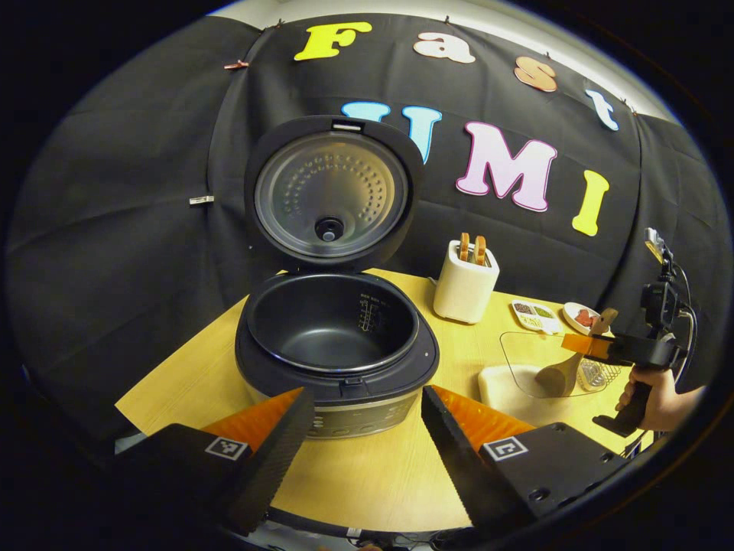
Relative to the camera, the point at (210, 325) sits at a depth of 17.0 in.
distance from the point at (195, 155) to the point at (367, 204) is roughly 30.3 in
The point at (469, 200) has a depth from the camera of 28.1 in.
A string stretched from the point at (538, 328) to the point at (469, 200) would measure 19.5 in.
